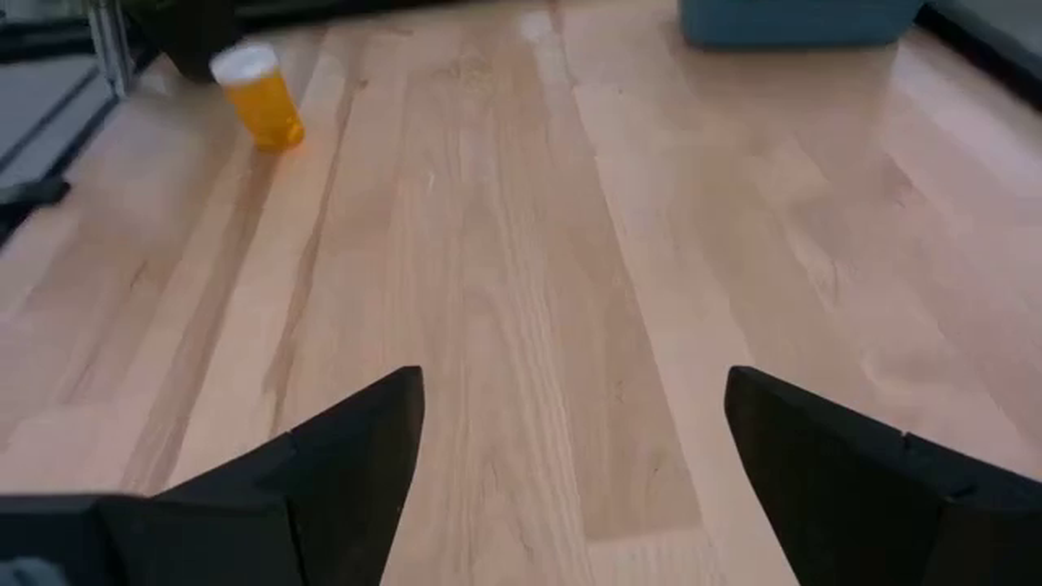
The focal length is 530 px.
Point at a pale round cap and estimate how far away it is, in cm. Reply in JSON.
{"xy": [245, 64], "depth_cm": 37.2}
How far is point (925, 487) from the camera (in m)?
0.06
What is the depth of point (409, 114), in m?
0.43
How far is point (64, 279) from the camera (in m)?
0.34
